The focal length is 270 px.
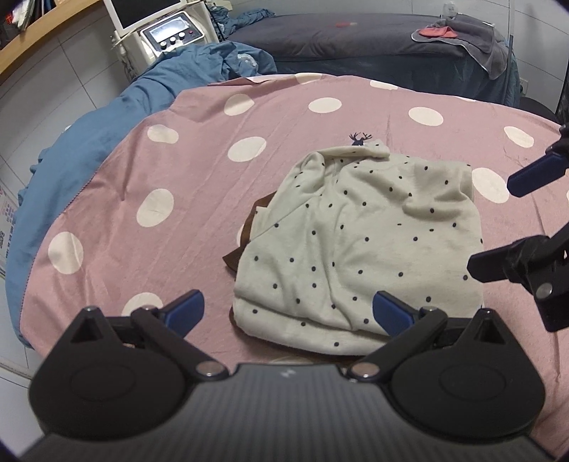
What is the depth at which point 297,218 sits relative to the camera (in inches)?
9.41

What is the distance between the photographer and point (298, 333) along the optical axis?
205 millimetres

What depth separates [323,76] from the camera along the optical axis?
22.81 inches

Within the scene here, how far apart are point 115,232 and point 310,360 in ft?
1.167

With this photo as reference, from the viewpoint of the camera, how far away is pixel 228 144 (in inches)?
18.15

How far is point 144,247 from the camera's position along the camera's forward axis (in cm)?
34.4

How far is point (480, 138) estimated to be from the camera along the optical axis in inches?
13.89

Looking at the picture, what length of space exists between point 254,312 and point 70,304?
0.291 meters

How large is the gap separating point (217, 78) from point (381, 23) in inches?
35.78

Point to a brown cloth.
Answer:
(245, 227)

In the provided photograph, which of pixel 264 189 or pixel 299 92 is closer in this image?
pixel 264 189

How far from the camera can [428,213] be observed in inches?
8.48

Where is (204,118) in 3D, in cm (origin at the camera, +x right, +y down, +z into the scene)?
(-18.1, -24.7, 53.1)

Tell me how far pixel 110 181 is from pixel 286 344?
39.7 cm

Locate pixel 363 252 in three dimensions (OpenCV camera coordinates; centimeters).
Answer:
(6.8, 2.0, 22.2)

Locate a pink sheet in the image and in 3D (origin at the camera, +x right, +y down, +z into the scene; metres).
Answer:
(199, 149), at (-0.165, -0.151, 0.466)

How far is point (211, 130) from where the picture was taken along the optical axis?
19.84 inches

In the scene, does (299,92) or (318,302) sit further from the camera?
(299,92)

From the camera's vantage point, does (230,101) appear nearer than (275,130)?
No
